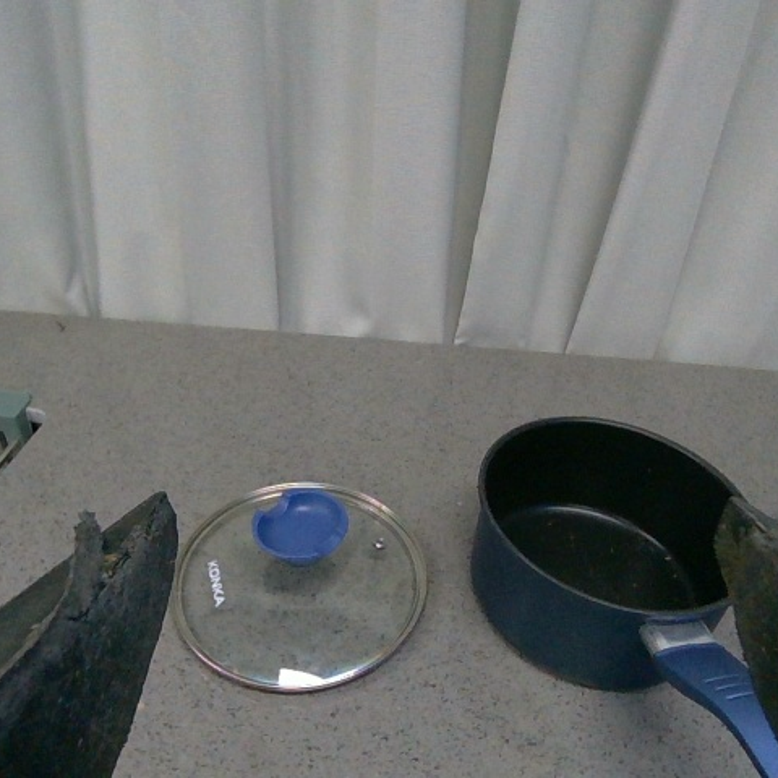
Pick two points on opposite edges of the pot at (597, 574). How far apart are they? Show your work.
Actual size ≈ 15.9 cm
Opposite edges: (601, 689), (711, 465)
Apparent size = √((711 − 601)² + (689 − 465)²) = 250 px
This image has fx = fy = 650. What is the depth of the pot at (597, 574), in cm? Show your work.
Depth = focal length × actual size ÷ apparent size = 650 × 15.9 ÷ 250 = 41.3 cm
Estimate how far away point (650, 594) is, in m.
0.443
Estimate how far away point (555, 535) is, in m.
0.483
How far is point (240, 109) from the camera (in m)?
0.599
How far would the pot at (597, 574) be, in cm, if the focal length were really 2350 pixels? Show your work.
Depth = focal length × actual size ÷ apparent size = 2350 × 15.9 ÷ 250 = 149.5 cm
